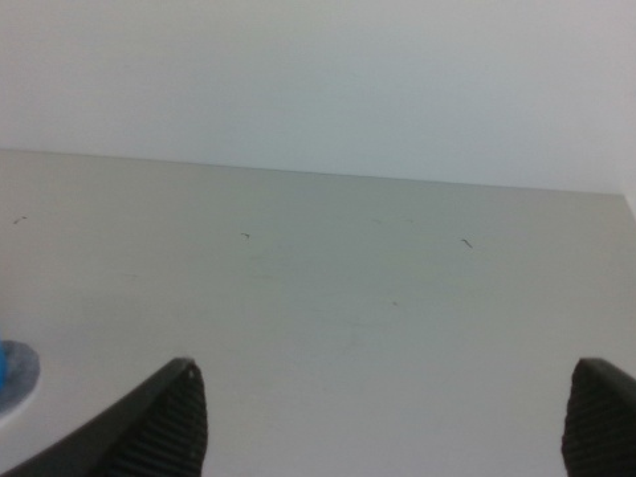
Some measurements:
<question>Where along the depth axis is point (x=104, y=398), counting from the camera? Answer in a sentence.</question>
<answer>In camera coordinates, point (x=104, y=398) has a depth of 41.1 cm.</answer>
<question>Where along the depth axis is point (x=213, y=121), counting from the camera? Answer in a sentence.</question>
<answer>In camera coordinates, point (x=213, y=121) has a depth of 67.5 cm.</answer>
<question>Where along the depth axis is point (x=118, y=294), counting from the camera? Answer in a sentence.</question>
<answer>In camera coordinates, point (x=118, y=294) has a depth of 50.4 cm.</answer>
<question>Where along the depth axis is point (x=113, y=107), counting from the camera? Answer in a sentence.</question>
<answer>In camera coordinates, point (x=113, y=107) has a depth of 69.1 cm.</answer>
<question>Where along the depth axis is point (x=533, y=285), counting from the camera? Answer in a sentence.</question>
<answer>In camera coordinates, point (x=533, y=285) has a depth of 50.0 cm.</answer>
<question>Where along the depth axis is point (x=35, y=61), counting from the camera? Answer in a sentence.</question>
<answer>In camera coordinates, point (x=35, y=61) has a depth of 67.6 cm.</answer>
